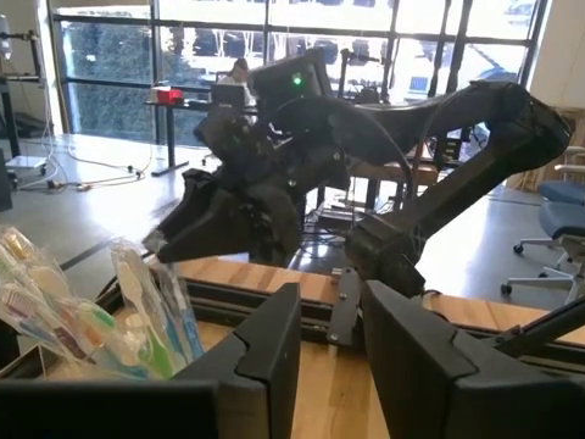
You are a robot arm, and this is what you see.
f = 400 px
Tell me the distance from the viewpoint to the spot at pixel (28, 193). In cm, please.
349.2 centimeters
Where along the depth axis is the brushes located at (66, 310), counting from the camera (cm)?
31.8 centimeters
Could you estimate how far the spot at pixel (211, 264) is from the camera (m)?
0.694 meters
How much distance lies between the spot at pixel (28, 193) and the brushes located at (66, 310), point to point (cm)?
384.2 centimeters
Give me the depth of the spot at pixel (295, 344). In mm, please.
85 millimeters
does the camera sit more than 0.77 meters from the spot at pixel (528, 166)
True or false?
false
